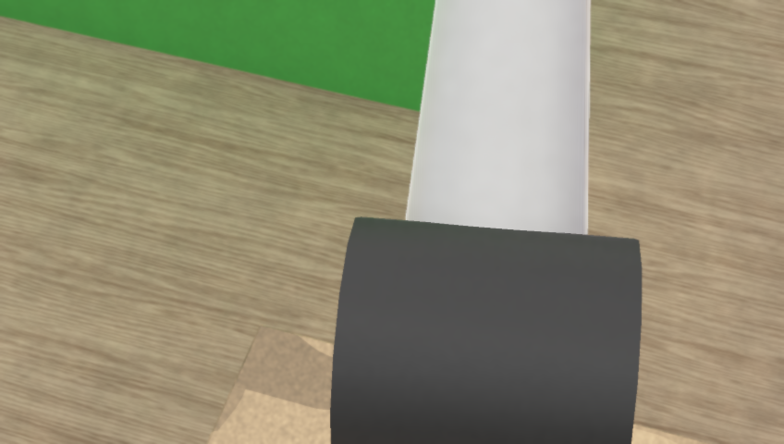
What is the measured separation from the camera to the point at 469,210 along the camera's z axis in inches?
19.42

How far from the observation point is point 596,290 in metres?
0.45

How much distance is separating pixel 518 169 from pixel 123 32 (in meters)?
1.68

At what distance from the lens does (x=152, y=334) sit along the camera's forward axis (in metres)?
1.81

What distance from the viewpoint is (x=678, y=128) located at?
2.02 metres

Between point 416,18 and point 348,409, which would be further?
point 416,18

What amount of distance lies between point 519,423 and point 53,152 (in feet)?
5.40

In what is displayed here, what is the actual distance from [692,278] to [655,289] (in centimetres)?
5.3

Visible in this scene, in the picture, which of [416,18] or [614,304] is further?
[416,18]

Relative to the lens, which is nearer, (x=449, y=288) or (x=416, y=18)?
(x=449, y=288)

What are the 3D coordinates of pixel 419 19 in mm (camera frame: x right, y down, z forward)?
(36, -268, 1896)

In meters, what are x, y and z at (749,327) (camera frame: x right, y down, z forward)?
(0.452, 0.134, 1.809)

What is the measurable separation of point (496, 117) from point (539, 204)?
0.04 meters

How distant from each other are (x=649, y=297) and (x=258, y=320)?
19.78 inches

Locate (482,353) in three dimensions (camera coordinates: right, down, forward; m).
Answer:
(0.028, 0.041, 0.447)

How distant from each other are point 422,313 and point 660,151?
1.59 metres

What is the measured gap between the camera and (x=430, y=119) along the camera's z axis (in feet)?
1.80

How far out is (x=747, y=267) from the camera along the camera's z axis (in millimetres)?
1866

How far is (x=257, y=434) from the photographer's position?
992mm

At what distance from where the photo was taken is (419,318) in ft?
1.48

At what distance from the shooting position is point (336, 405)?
0.45m
